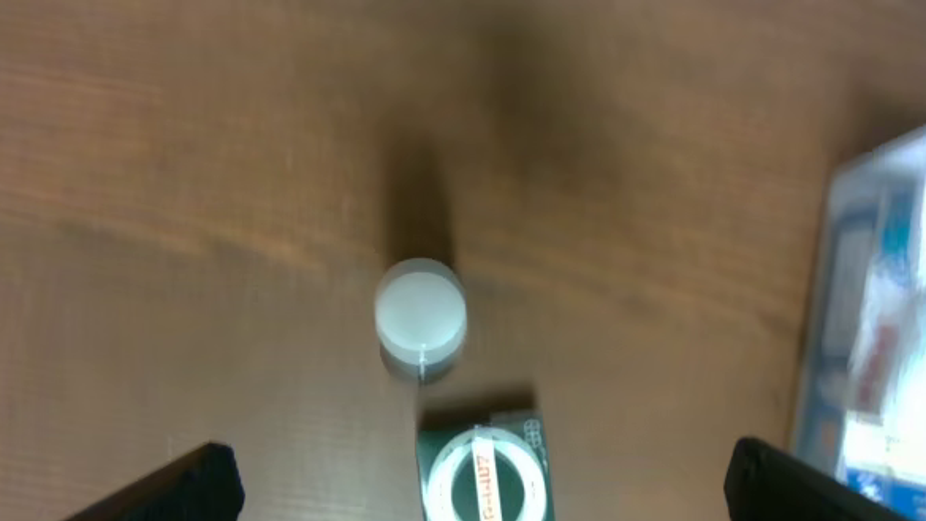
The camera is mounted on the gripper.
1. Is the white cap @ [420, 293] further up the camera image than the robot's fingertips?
Yes.
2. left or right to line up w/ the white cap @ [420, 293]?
Left.
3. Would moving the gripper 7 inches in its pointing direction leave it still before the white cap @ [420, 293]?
No.
